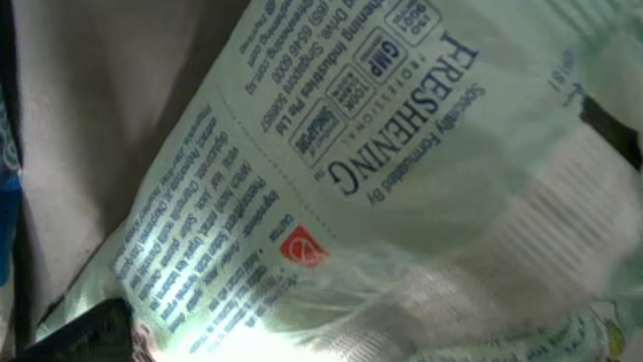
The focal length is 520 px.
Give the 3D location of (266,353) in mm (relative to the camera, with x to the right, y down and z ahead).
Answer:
(-8, 25, 78)

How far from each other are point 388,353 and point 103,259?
57 mm

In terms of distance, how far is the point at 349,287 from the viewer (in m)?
0.071

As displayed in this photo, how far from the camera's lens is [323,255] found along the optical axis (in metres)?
0.071

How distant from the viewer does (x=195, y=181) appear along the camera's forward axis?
0.078 m

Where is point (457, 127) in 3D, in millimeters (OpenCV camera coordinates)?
(16, -6, 61)

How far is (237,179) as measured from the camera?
7.4cm

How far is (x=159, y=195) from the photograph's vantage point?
8.3 centimetres

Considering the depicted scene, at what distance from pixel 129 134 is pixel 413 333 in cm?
5.7

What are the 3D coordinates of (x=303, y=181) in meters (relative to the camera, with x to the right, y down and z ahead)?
(-0.003, 0.000, 0.069)

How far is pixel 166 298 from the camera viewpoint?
84 mm

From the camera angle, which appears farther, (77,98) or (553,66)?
(77,98)

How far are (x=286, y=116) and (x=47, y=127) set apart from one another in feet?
0.158

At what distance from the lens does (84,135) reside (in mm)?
90

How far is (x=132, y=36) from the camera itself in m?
0.080

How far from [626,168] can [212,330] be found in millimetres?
60

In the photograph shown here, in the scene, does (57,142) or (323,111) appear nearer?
(323,111)

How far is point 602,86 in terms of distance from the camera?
0.204 feet

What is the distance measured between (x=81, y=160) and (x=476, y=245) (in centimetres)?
6.9

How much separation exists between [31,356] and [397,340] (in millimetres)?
50
